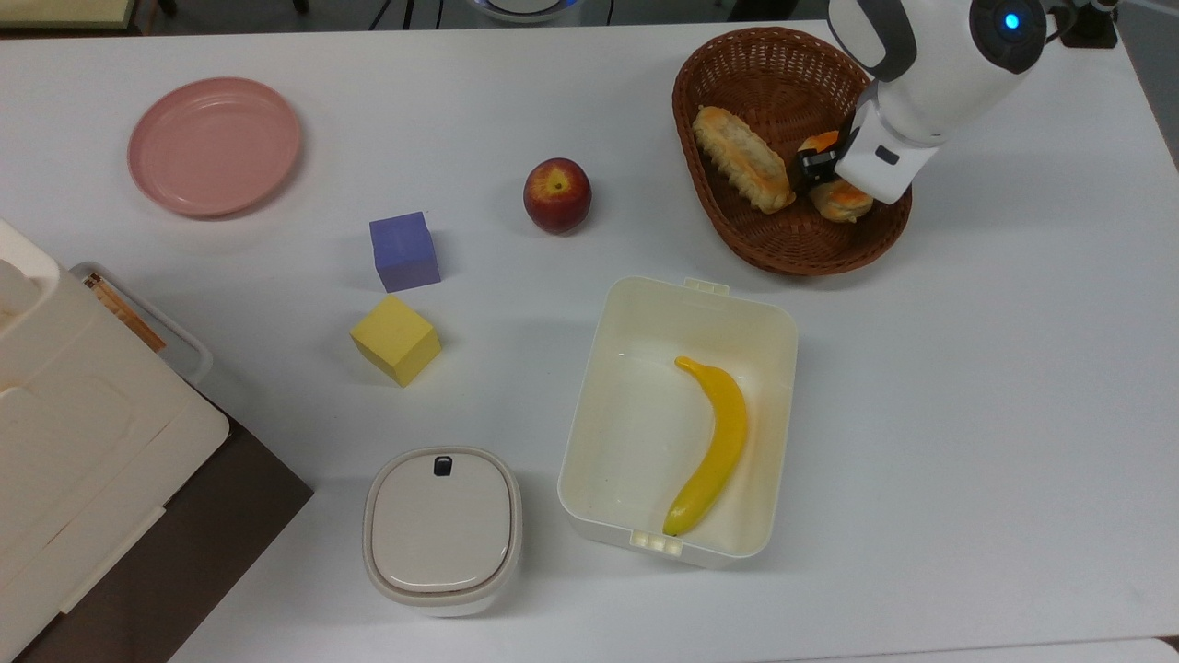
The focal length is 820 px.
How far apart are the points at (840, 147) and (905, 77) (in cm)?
15.0
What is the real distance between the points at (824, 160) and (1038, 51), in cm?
25.1
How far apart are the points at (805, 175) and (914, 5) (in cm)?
23.8
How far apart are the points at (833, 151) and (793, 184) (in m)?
0.06
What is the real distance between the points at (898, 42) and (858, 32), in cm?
3.6
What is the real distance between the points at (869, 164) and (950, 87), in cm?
11.1
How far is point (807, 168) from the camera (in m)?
0.85
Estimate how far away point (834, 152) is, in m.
0.85
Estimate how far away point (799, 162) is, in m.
0.86
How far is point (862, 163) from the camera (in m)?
0.75
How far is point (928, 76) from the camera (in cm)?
65.9
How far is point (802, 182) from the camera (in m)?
0.89
